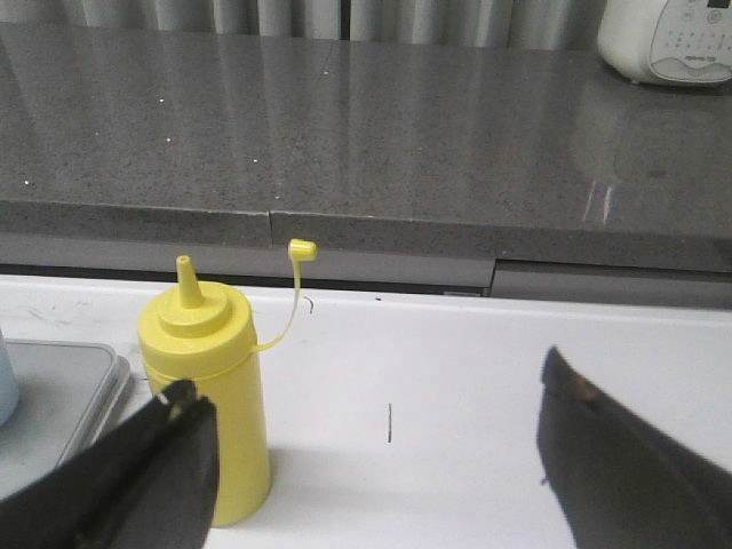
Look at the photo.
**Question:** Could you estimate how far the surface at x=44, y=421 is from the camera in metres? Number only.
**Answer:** 0.400

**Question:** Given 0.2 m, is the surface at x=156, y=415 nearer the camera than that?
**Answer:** yes

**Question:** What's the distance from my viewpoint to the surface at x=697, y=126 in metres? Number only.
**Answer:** 0.750

